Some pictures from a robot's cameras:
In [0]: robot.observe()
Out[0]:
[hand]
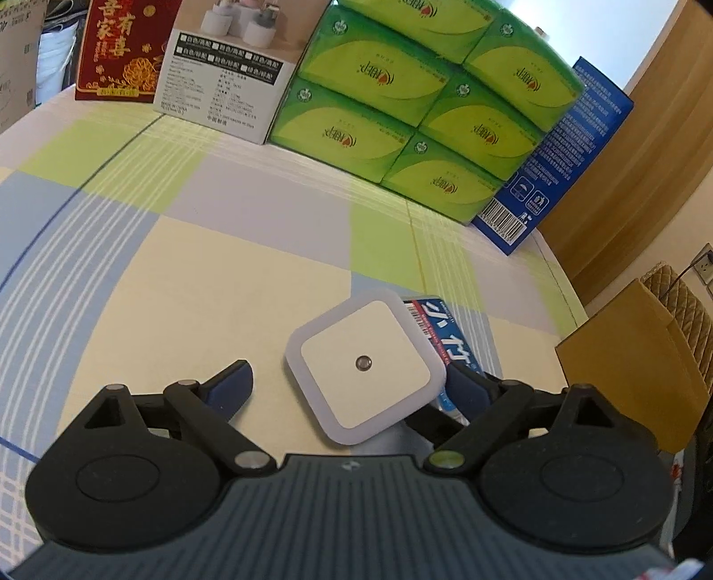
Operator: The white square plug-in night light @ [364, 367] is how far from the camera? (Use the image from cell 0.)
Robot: Its depth is about 14.9 centimeters.
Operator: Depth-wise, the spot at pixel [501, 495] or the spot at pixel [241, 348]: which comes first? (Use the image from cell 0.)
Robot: The spot at pixel [501, 495] sits closer.
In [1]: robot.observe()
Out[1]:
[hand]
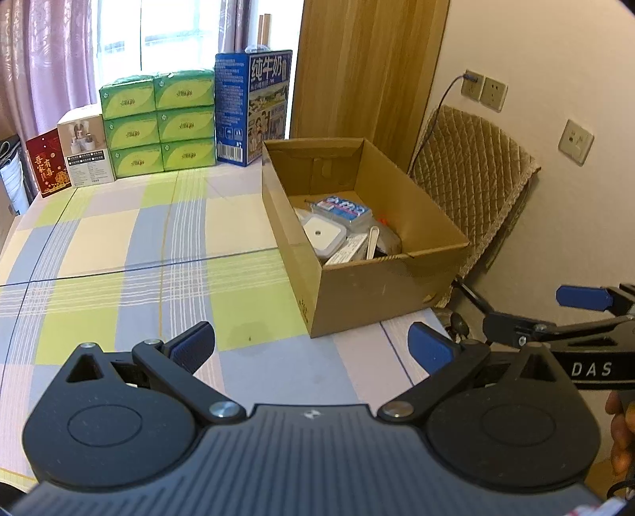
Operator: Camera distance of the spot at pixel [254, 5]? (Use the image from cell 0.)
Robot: 19.9 centimeters, roughly.
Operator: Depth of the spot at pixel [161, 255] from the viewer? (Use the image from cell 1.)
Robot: 44.9 centimeters, roughly.
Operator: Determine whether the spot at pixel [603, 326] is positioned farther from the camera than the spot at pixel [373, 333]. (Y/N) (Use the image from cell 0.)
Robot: Y
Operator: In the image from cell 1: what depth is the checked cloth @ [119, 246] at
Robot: I'd say 44.9 centimeters.
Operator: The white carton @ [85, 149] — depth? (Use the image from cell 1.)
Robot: Depth: 51.1 centimeters.
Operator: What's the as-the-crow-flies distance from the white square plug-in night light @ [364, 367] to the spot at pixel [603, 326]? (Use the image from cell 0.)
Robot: It comes to 28.3 centimeters.
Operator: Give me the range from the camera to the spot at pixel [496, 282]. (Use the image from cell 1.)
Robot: It's roughly 78.9 centimeters from the lens.
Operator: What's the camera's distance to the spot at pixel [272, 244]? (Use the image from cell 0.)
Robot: 22.8 centimeters from the camera.
